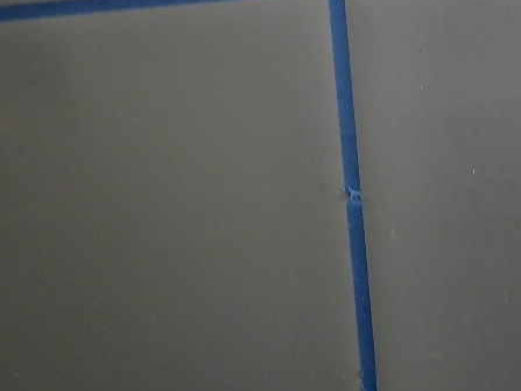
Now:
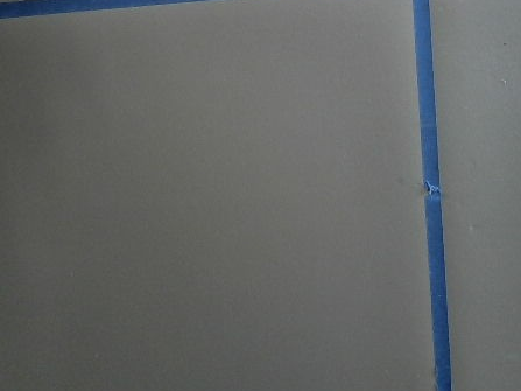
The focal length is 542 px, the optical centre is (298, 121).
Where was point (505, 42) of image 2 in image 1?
[420, 49]
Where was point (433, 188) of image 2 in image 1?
[353, 193]
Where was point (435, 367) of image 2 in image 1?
[361, 368]
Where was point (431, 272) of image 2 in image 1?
[355, 276]
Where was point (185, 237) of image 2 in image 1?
[109, 250]
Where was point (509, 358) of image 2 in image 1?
[433, 356]
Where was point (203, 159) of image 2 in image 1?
[124, 171]
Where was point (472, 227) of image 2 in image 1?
[393, 230]
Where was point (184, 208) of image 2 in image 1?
[106, 221]
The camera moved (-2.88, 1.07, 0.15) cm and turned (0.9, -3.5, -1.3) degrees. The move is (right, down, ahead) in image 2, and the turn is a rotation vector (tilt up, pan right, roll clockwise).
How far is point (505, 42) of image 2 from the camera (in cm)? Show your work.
Match in image 1: (420, 49)
Lens distortion: small
Corrected for the turn = (420, 49) rotated by (-0.9, 3.5, 1.3) degrees = (457, 60)
Parallax in x = 457 - 505 = -48 px
Pixels from centre = 457 - 298 = 159 px
Depth = (focal length * move right - pixels from centre * move ahead) / parallax = (542 * (-2.88) - 159 * 0.15) / (-48) = (-1560.96 - 23.85) / (-48) = -1584.81 / (-48) = 33.0 cm
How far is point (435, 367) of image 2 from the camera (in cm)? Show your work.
Match in image 1: (361, 368)
Lens distortion: small
Corrected for the turn = (361, 368) rotated by (-0.9, 3.5, 1.3) degrees = (390, 382)
Parallax in x = 390 - 435 = -45 px
Pixels from centre = 390 - 298 = 92 px
Depth = (focal length * move right - pixels from centre * move ahead) / parallax = (542 * (-2.88) - 92 * 0.15) / (-45) = (-1560.96 - 13.8) / (-45) = -1574.76 / (-45) = 35.0 cm
